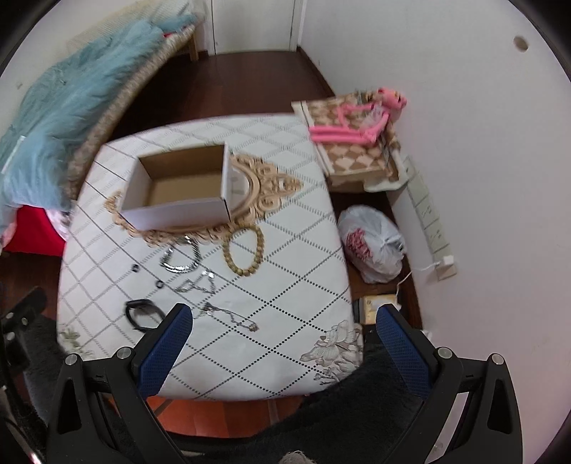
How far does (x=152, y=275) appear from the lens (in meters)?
0.309

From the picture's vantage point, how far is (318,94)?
1.316m

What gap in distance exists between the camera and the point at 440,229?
0.566m

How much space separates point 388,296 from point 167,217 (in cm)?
71.0

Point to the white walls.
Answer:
(464, 142)

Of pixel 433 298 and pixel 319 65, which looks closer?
pixel 433 298

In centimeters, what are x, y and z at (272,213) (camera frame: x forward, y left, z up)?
(37.0, 2.0, 4.9)

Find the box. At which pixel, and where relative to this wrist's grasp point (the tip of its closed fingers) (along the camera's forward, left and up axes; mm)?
(178,214), offset (179, 163, 80)

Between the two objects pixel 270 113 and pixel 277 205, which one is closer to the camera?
pixel 277 205

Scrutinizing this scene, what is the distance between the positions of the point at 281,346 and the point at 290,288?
86 mm

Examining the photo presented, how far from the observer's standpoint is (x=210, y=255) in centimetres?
33.2

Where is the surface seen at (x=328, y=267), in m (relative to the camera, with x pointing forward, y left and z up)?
(0.339, -0.069, -0.039)

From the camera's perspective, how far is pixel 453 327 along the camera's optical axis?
504mm

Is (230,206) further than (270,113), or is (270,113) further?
(270,113)

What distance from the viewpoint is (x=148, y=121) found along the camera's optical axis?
3.590 ft

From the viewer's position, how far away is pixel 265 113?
116.5cm

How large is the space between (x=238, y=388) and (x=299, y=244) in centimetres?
24.1

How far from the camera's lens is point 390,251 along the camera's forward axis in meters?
0.681

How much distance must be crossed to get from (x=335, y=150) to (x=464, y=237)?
21.39 inches
